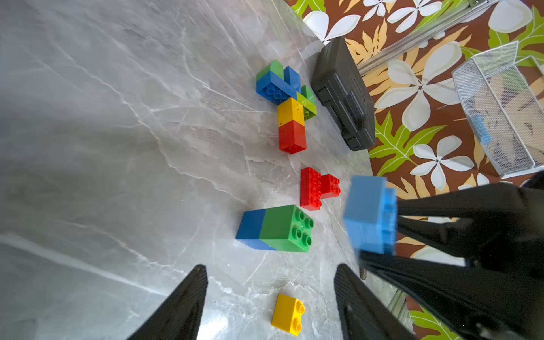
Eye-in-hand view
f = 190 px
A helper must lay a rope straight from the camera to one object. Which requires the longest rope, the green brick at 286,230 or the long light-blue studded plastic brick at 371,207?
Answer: The green brick
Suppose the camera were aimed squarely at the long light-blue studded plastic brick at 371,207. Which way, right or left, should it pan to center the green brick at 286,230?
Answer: Left
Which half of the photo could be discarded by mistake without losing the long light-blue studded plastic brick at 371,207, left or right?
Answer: Left
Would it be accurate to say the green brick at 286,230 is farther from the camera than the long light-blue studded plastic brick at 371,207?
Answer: Yes
